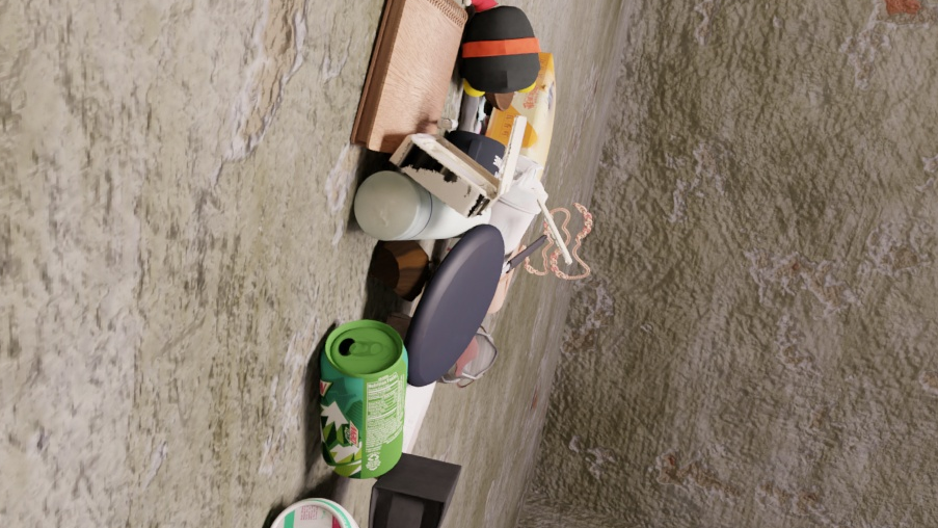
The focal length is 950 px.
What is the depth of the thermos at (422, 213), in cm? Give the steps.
Edges: (367, 176), (485, 223)
Real span across the view: about 13.1 cm
Span in the image = sqrt((485 - 367)^2 + (223 - 176)^2) = 127 px
Depth = focal length * real span / span in the image = 950 * 13.1 / 127 = 98.0 cm
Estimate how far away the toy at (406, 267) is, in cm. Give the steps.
Edges: (374, 247), (429, 278)
Real span across the view: about 6.7 cm
Span in the image = sqrt((429 - 374)^2 + (278 - 247)^2) = 63 px
Depth = focal length * real span / span in the image = 950 * 6.7 / 63 = 101.0 cm
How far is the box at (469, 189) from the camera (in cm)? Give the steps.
Edges: (389, 160), (567, 246)
Real span across the view: about 18.9 cm
Span in the image = sqrt((567 - 389)^2 + (246 - 160)^2) = 198 px
Depth = focal length * real span / span in the image = 950 * 18.9 / 198 = 90.7 cm
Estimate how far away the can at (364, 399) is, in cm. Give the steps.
Edges: (363, 319), (363, 478)
Real span across the view: about 15.5 cm
Span in the image = 478 - 319 = 159 px
Depth = focal length * real span / span in the image = 950 * 15.5 / 159 = 92.6 cm
